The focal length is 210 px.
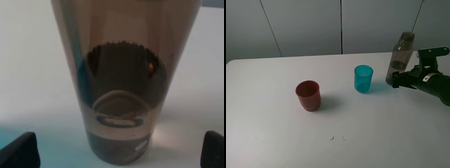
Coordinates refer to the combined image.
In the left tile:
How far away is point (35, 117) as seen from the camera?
230 millimetres

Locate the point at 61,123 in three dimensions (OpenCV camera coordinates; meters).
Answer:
(-0.054, 0.041, 0.226)

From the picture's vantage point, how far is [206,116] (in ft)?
0.767

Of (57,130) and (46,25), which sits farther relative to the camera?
(46,25)

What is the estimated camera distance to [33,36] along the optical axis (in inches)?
12.24

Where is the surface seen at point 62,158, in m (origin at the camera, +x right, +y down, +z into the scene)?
(-0.047, 0.070, 0.204)

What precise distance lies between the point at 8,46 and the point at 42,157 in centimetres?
17.1

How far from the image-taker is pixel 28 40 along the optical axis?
305 mm

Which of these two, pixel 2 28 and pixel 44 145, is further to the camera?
pixel 2 28

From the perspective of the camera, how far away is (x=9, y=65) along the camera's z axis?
27.7 centimetres

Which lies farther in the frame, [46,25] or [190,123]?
[46,25]

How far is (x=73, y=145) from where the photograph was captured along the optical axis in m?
0.212

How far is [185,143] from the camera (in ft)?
0.703

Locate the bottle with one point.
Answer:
(121, 87)

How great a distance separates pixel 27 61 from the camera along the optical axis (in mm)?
280

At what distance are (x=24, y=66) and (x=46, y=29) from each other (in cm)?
7.7

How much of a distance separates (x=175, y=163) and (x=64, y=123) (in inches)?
4.60

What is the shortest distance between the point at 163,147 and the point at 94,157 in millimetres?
68
